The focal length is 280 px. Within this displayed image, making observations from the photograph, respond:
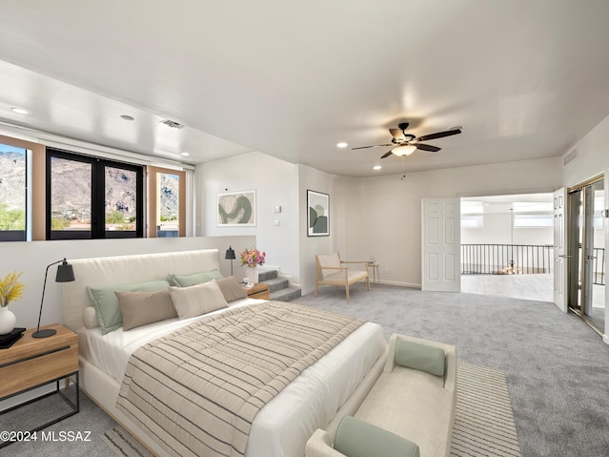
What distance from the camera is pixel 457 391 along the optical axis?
2.37 metres

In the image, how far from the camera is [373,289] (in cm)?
620

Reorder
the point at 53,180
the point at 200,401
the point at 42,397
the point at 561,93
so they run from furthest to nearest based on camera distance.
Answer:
the point at 53,180 → the point at 561,93 → the point at 42,397 → the point at 200,401

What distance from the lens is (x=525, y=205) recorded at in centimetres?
1015

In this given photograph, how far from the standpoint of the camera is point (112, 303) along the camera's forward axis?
2.40 m

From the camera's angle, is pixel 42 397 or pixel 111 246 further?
pixel 111 246

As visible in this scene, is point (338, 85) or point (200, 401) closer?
point (200, 401)

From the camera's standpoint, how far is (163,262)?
3.06 metres

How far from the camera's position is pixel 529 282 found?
6944 mm

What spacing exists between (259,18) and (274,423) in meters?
2.23

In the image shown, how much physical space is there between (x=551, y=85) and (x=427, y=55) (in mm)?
1406

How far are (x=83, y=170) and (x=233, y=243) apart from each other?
136 inches

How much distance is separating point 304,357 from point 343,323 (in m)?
0.71

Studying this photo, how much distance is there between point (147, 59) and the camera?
2.12 meters

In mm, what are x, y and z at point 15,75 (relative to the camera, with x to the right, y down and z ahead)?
(-2868, -1514, 2778)

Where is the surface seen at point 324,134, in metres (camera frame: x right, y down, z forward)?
(0.27, -1.30, 3.85)

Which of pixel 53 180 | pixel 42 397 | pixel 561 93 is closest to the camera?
pixel 42 397

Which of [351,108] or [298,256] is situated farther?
[298,256]

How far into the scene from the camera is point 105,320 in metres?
2.31

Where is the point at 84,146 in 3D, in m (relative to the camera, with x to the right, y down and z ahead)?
(-3.79, -1.41, 4.81)

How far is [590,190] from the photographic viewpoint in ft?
13.3

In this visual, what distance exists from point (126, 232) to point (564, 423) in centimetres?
677

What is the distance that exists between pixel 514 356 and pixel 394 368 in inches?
73.3
